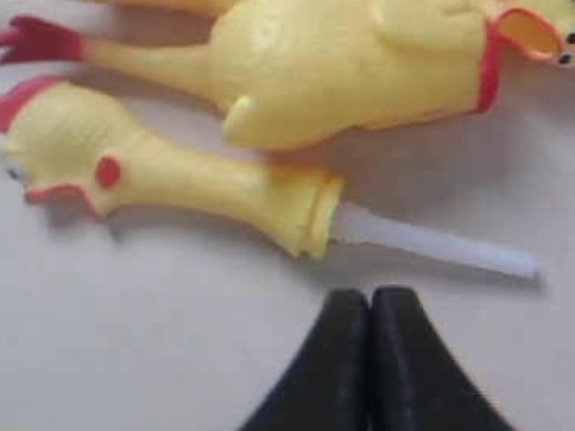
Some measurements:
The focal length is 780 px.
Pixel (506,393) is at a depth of 13.8 inches.
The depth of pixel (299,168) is 14.0 inches.
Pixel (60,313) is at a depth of 14.4 inches.
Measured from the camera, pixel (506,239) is 14.5 inches away.
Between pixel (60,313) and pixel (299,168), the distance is 4.8 inches.
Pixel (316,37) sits 12.1 inches from the camera.
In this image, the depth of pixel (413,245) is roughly 14.3 inches.
